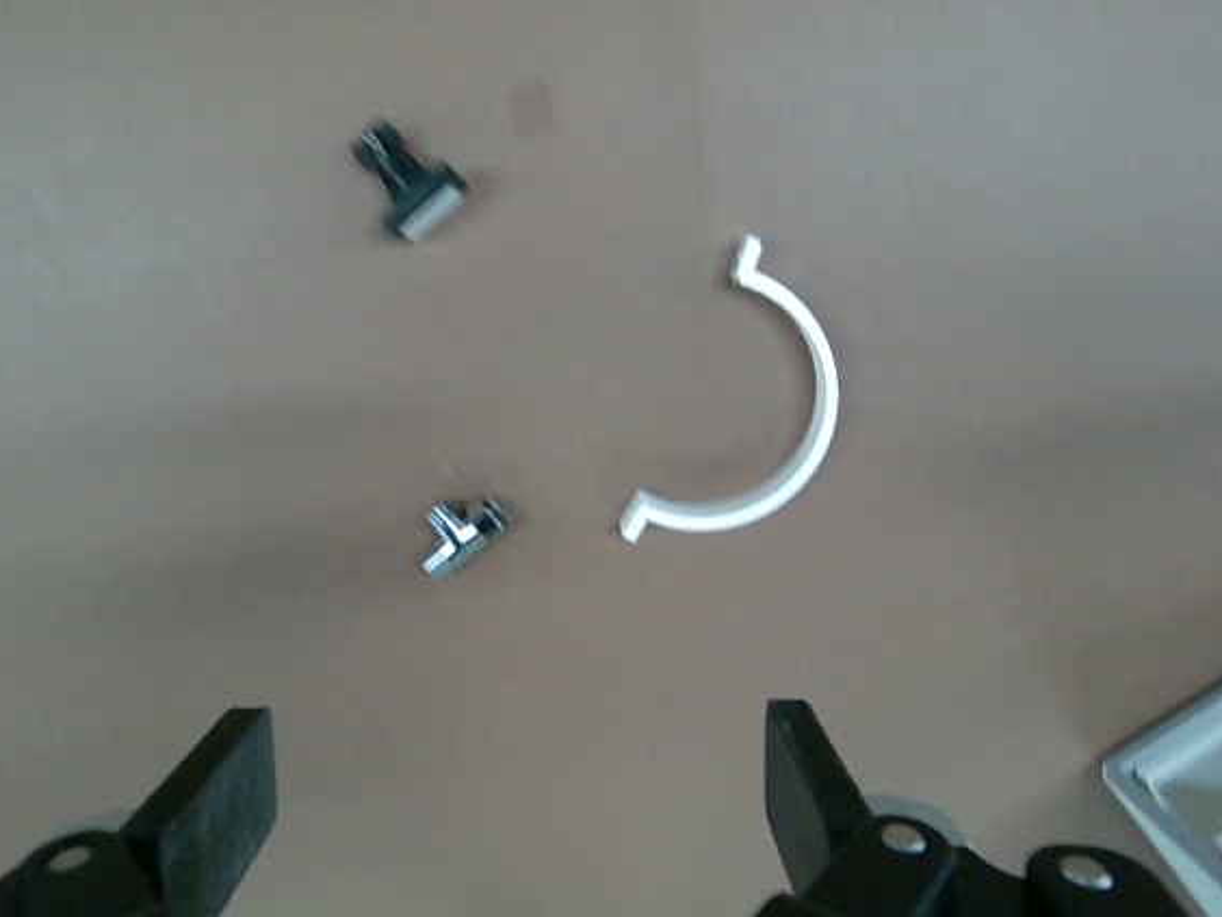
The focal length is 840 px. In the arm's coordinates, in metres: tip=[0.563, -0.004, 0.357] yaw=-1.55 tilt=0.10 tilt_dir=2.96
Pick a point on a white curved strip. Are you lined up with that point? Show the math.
White curved strip: pixel (703, 517)
Spot straight below the gripper: (571, 398)
Offset right in the image ~ 0.079 m
Offset up in the image ~ -0.074 m
Image right, in the arm's axes = (cos(yaw), sin(yaw)) = (cos(-1.55), sin(-1.55)) = (0.021, -1.000)
Image up, in the arm's axes = (-sin(yaw), cos(yaw)) = (1.000, 0.021)
Move = offset right * image right + offset up * image up = 0.079 * (0.021, -1.000) + (-0.074) * (1.000, 0.021) = (-0.072, -0.081) m
Target = tip + move = (0.563, -0.004) + (-0.072, -0.081) = (0.491, -0.085) m
Distance to move = sqrt((-0.072)**2 + (-0.081)**2) = 0.108 m
Lined up (within 0.02 m)? 0.108 >= 0.02, so no
